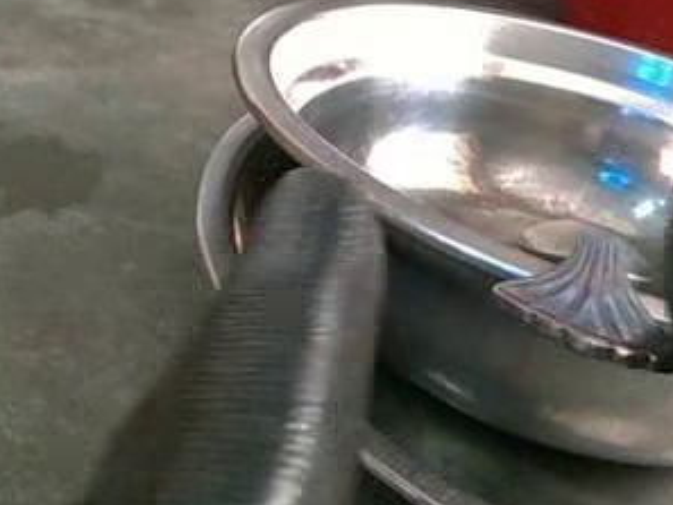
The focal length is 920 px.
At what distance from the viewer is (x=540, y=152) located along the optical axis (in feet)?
0.773

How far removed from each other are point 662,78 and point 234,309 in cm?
19.4

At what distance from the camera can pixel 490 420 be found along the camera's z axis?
6.37 inches

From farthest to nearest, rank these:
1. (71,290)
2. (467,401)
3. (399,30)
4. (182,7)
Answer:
(182,7) → (399,30) → (71,290) → (467,401)

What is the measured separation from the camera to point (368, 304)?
0.081 meters

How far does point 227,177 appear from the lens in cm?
18.2

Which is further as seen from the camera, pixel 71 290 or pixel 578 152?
pixel 578 152

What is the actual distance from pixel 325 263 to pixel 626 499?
3.95 inches

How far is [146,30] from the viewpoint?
1.088 feet

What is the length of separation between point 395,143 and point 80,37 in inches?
5.46

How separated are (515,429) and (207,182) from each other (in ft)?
0.240

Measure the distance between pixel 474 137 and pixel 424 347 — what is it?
91 mm

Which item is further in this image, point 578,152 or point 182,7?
point 182,7

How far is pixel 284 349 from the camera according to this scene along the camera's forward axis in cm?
6.9

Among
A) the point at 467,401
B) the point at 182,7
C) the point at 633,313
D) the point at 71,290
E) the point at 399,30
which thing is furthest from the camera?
the point at 182,7

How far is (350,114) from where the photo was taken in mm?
220

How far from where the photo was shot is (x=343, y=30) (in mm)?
216

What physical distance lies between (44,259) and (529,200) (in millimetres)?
114

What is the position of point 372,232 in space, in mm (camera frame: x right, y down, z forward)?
(4, -2, 96)

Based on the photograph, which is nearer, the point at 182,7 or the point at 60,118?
the point at 60,118

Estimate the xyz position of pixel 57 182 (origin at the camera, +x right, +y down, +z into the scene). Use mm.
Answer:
(-65, -17, 227)

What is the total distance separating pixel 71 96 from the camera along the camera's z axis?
27.1 centimetres

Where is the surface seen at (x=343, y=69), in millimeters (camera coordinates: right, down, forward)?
(2, -44, 218)
